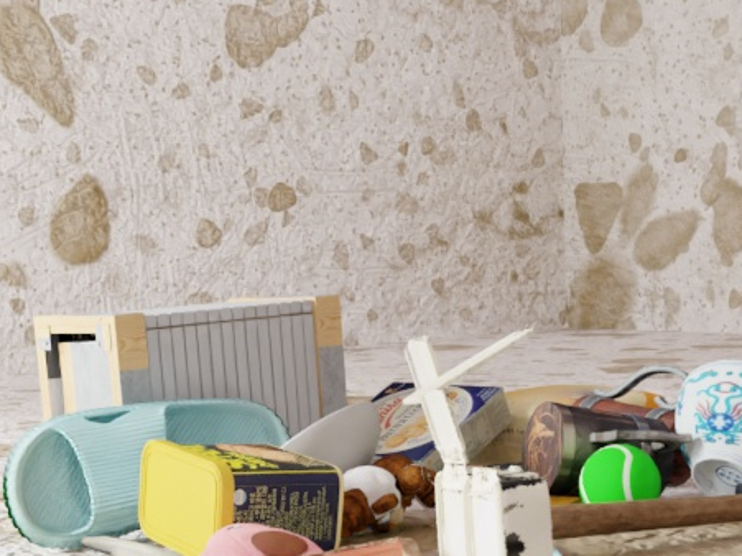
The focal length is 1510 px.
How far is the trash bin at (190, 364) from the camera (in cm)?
140.9
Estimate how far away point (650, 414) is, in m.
1.389
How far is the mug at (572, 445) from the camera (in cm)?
129.0
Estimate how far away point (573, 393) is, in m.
1.526
